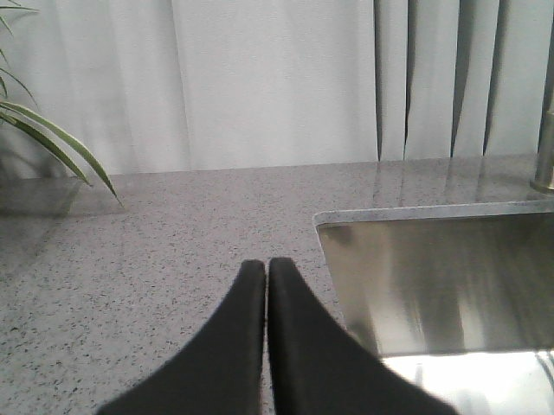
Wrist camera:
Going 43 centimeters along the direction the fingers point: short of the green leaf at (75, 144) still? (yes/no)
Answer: No
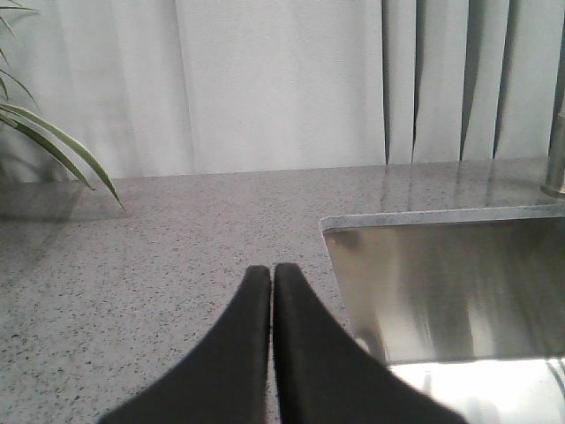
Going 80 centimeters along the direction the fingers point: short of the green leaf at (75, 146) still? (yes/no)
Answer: No
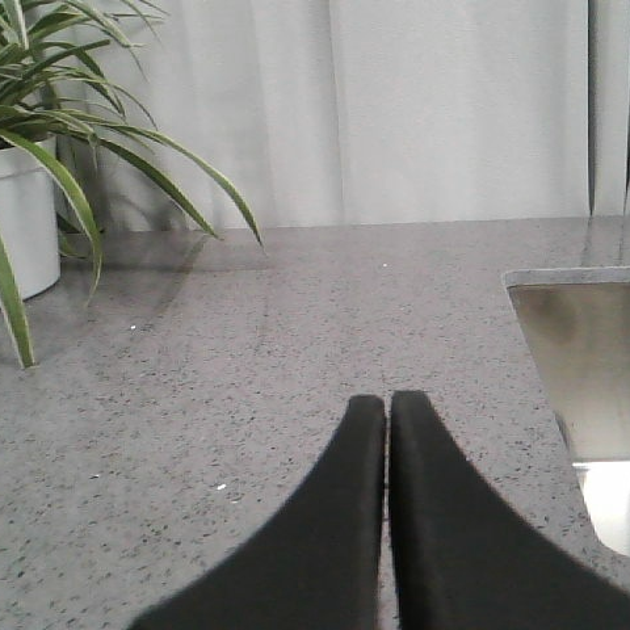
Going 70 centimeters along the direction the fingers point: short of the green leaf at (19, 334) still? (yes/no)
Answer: No
